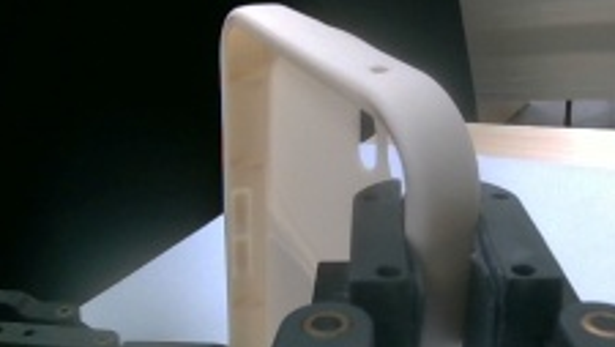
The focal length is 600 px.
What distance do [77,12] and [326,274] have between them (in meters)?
1.313

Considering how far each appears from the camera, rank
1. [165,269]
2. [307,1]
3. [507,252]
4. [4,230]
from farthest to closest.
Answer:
[307,1]
[4,230]
[165,269]
[507,252]

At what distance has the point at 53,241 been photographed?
50.37 inches

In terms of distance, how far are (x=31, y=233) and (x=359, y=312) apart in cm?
130.7

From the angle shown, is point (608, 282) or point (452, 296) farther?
point (608, 282)

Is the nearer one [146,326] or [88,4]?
[146,326]

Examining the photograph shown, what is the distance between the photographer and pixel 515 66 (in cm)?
164.3

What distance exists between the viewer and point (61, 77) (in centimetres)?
126.3

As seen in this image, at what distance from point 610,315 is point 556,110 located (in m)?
2.039

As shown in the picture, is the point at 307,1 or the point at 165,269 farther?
the point at 307,1

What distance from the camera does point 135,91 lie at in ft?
4.488

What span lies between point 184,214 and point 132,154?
0.196 meters

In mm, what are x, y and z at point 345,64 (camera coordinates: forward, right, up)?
(108, 7, 20)

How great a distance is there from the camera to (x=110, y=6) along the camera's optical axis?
1.317 meters

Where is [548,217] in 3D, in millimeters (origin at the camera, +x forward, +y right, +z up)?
(372, 157, -29)

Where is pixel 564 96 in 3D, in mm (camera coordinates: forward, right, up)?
(1577, 710, 212)

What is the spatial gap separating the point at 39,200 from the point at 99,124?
7.78 inches

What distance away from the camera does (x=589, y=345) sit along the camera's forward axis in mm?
63

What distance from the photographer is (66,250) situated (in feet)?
4.250

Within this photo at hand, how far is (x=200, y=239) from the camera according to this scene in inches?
20.59

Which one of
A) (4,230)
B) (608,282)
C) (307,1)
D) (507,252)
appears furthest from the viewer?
(307,1)

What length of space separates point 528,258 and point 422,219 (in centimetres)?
1.7

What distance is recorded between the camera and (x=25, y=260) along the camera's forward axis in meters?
1.247
